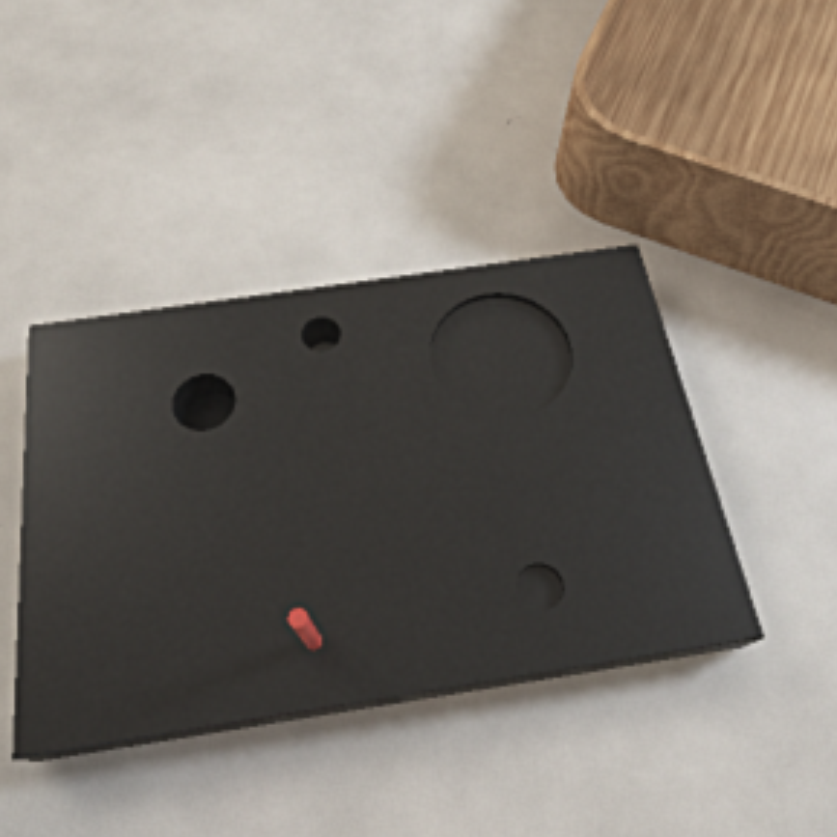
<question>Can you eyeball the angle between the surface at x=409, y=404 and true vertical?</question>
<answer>90°</answer>
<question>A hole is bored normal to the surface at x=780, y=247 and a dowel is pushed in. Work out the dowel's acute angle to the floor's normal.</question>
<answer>90°</answer>
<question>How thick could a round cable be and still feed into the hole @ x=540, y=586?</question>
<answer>1.4 centimeters</answer>
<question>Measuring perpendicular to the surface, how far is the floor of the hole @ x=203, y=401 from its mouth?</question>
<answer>1.5 centimeters</answer>
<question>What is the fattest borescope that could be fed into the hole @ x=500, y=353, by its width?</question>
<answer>4.8 centimeters</answer>
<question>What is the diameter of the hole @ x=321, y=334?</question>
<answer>1.4 centimeters</answer>
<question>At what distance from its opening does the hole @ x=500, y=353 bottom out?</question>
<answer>0.3 centimeters</answer>
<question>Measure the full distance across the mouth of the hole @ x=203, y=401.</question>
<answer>2.1 centimeters</answer>
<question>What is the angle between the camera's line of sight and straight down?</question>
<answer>24°</answer>
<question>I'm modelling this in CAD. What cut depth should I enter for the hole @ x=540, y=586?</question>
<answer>0.4 centimeters</answer>
